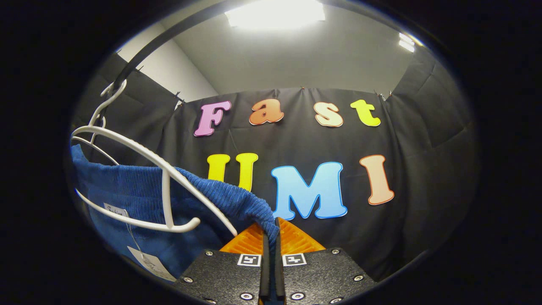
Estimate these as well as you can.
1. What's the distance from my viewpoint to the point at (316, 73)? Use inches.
69.4 inches.
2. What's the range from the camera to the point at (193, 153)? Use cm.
81.6 centimeters.
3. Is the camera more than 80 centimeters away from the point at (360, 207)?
No.
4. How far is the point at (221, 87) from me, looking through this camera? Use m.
2.227 meters.
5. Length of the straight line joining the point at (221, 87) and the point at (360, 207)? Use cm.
286.8 centimeters.
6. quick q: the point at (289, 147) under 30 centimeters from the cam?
No.
